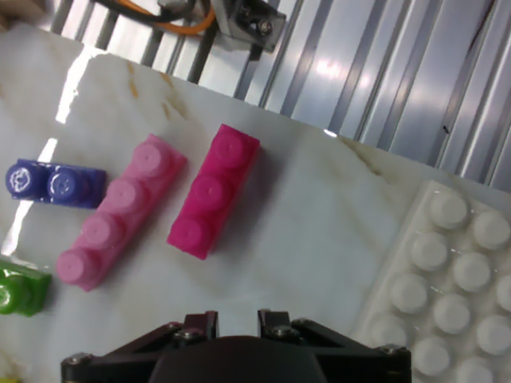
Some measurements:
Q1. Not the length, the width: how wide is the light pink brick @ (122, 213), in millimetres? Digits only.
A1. 34

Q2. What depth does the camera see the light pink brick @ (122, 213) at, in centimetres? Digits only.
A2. 35.4

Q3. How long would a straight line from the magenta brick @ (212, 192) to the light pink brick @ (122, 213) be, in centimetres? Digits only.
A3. 7.7

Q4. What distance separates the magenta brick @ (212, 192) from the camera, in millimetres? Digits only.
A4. 322

